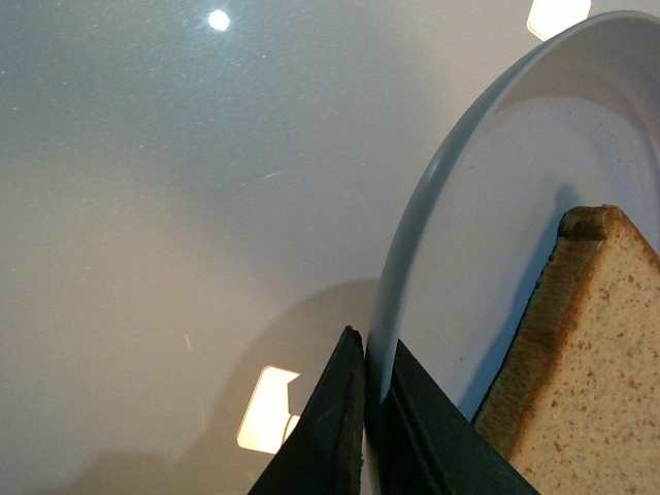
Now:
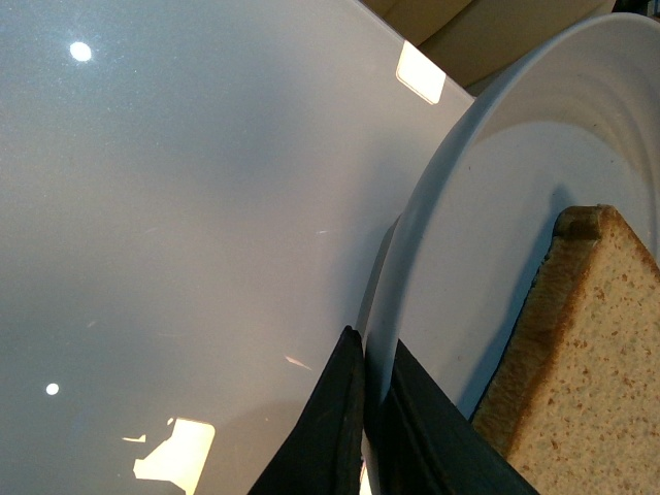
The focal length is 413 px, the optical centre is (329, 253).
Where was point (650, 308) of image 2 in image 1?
moved
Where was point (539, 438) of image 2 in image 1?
moved
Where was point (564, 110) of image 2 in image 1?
moved
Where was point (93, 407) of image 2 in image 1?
hidden
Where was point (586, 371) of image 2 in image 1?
moved
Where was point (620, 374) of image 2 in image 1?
moved
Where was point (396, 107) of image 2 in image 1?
out of view
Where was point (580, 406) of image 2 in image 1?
moved
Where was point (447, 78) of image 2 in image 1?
out of view
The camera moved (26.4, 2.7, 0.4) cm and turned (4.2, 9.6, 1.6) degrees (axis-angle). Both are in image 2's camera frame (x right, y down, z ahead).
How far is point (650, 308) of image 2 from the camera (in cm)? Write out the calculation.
In image 1: it moved, so can't triangulate
Depth by eye: about 15.2 cm
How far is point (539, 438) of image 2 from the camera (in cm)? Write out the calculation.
In image 1: it moved, so can't triangulate
Depth by eye: about 12.5 cm
